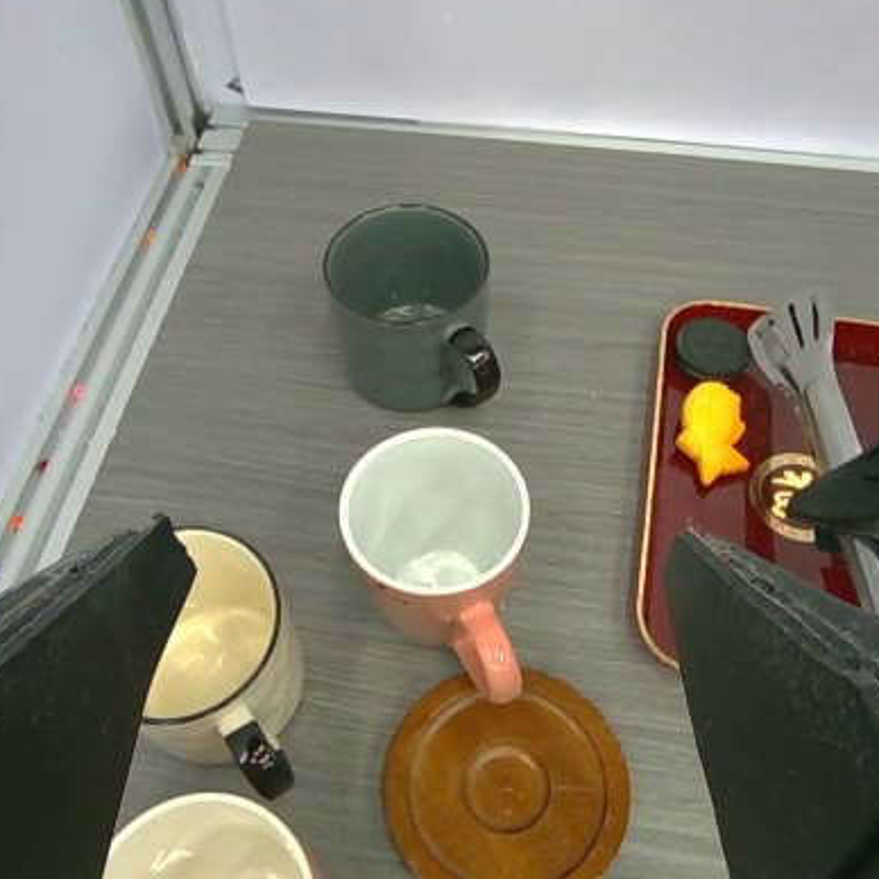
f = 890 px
Please report the offset of the black round sweet from the fingertips as a signed x, y, z triple in metres along the camera axes x right, y down, z forward. (0.166, -0.076, 0.382)
